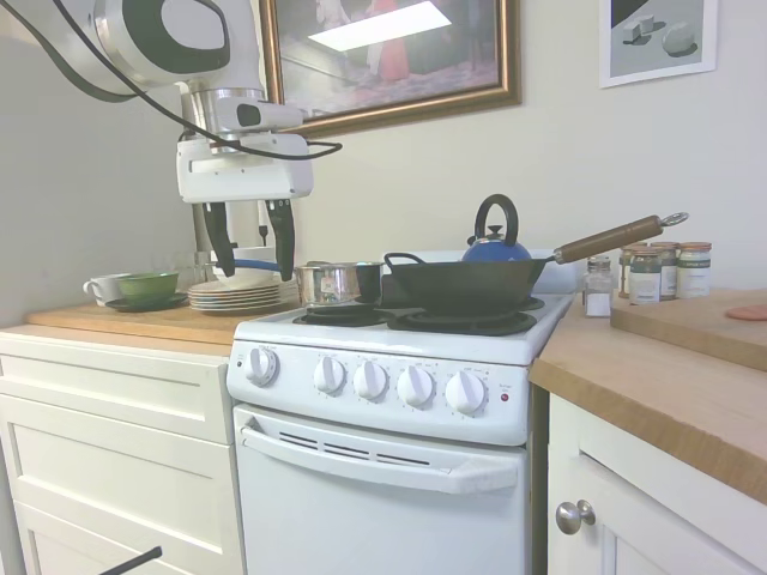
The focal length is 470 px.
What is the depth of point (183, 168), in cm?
60.9
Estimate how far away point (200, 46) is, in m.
0.464
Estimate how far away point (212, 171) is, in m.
0.587
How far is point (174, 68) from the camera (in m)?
0.461
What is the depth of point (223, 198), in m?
0.590
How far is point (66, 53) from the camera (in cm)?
48.0
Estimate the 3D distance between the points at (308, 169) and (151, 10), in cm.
20.6
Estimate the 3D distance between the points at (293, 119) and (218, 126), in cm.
8.4
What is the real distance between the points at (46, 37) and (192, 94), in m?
0.141
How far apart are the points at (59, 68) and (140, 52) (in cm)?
12.4
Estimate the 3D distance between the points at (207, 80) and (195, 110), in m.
0.040
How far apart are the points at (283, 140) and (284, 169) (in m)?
0.031
